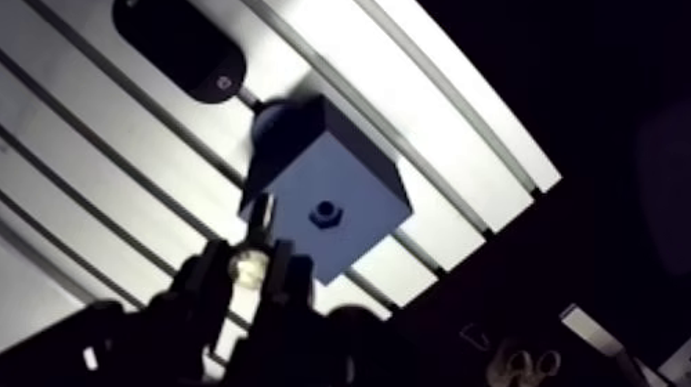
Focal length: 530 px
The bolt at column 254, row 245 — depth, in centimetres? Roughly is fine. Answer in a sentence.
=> The camera sees the bolt at column 254, row 245 at a depth of 18cm.
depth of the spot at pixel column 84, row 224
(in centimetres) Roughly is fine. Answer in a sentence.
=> Seen from the camera, the spot at pixel column 84, row 224 lies at a depth of 38cm.
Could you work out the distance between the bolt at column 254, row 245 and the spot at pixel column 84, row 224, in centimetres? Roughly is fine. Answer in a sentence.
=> The direct distance between the bolt at column 254, row 245 and the spot at pixel column 84, row 224 works out to 27cm.
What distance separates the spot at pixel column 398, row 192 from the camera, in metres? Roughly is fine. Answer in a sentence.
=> The spot at pixel column 398, row 192 has a depth from the camera of 0.32m.
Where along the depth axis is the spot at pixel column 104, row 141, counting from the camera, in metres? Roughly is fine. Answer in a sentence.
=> The spot at pixel column 104, row 141 appears at a camera distance of 0.36m.
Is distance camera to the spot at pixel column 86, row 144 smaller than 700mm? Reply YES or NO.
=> YES.
